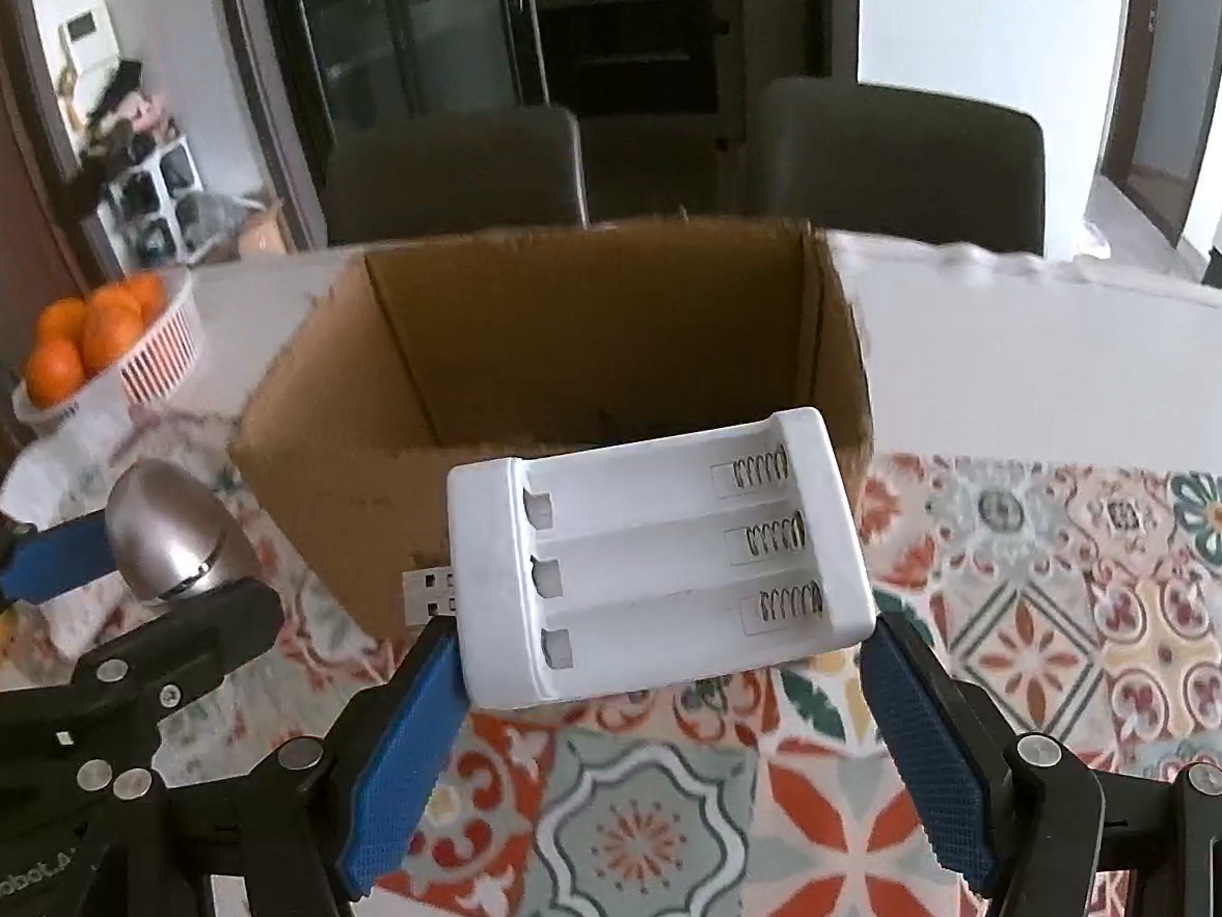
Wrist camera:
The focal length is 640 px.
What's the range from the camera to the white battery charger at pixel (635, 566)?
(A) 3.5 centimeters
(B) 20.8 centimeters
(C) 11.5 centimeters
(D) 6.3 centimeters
(C) 11.5 centimeters
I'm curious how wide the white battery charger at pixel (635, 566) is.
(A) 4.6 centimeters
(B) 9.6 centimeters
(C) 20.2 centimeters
(A) 4.6 centimeters
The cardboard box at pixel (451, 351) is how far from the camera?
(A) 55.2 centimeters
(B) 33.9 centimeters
(B) 33.9 centimeters
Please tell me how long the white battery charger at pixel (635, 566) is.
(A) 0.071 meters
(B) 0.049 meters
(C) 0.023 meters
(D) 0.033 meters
(A) 0.071 meters
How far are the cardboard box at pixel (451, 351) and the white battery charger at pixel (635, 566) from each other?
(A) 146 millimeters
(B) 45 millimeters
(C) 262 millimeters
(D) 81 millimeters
(C) 262 millimeters
